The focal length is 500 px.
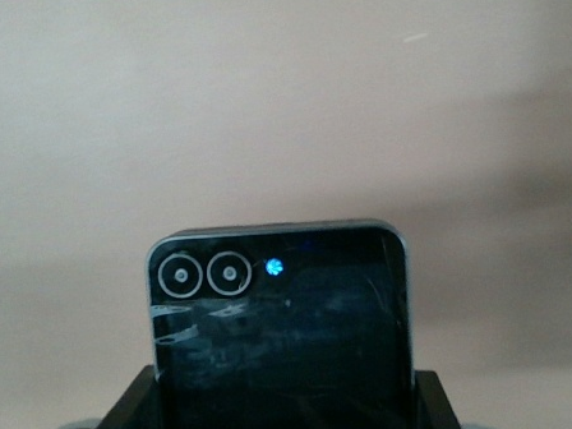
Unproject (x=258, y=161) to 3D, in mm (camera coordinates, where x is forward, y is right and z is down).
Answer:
(353, -19, -38)

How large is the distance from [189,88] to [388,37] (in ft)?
0.468

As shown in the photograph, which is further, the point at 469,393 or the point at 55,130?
the point at 469,393

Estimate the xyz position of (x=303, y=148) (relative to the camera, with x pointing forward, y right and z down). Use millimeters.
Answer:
(351, 13, -47)

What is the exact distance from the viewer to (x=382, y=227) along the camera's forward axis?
130 mm

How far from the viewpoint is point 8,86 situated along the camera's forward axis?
0.345m

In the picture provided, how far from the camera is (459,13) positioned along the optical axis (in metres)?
0.335

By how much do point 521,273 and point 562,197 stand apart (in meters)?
0.066

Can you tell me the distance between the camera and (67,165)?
354 millimetres

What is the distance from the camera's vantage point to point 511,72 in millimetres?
342

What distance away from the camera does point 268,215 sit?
1.179 feet

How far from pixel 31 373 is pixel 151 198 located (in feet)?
0.524

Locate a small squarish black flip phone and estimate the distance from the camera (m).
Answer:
(280, 372), 0.135 m

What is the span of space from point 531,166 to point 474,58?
9.1 cm

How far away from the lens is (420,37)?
338mm

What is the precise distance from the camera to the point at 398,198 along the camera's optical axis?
35.8 cm

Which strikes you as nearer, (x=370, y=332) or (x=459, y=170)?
(x=370, y=332)
